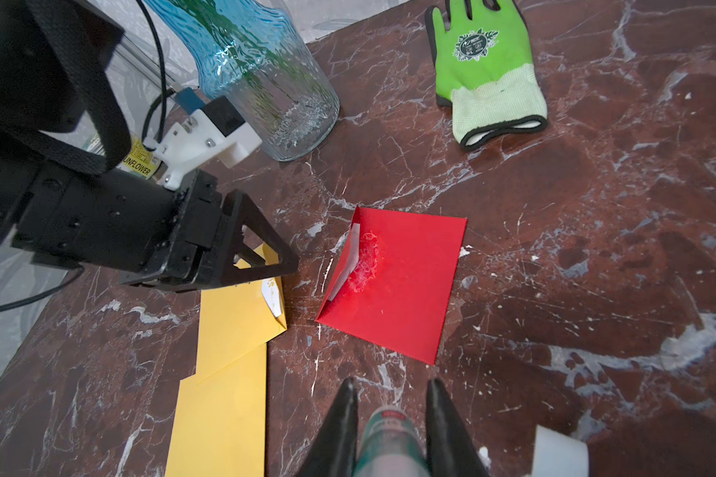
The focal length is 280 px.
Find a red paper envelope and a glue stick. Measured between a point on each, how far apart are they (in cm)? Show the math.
Red paper envelope: pixel (386, 296), depth ~ 23.1 cm
Glue stick: pixel (392, 457), depth ~ 6.4 cm
Offset in the image plane ~ 0.4 cm
Depth offset = 23.1 - 6.4 = 16.7 cm
Total distance = sqrt(offset in the image plane**2 + depth offset**2) = sqrt(0.4**2 + 16.7**2) = 16.7 cm
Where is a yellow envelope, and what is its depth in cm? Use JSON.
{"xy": [217, 446], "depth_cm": 23.3}
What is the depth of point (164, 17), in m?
0.26
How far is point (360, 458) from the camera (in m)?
0.07
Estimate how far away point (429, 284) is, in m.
0.22
